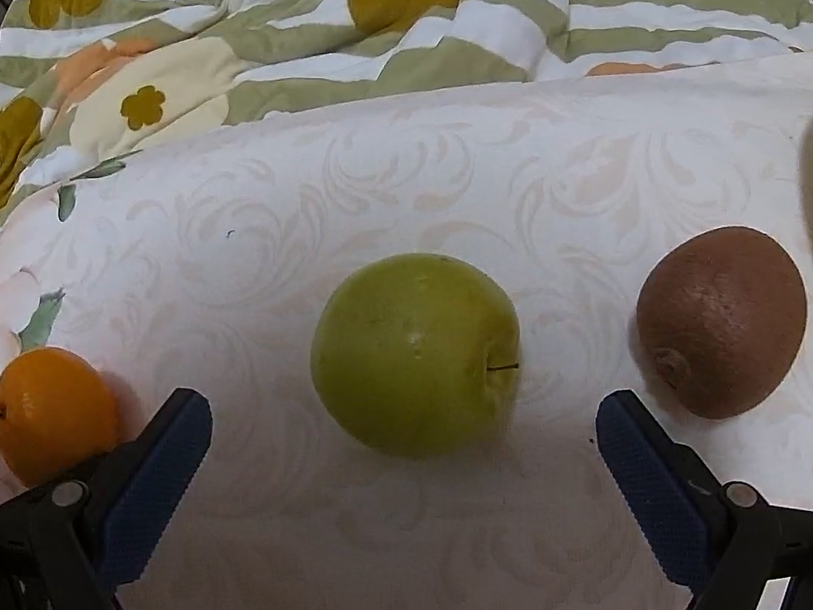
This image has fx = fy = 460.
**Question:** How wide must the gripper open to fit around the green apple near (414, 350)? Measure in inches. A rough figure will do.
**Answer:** Approximately 2 inches.

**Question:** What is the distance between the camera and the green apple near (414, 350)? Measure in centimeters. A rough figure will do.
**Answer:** It's 10 centimeters away.

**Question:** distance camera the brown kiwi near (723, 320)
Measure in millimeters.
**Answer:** Its depth is about 97 millimeters.

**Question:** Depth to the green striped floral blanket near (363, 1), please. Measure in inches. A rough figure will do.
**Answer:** About 20 inches from the camera.

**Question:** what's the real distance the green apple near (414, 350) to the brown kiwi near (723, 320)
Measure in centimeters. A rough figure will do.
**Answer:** I'd say 8 centimeters.

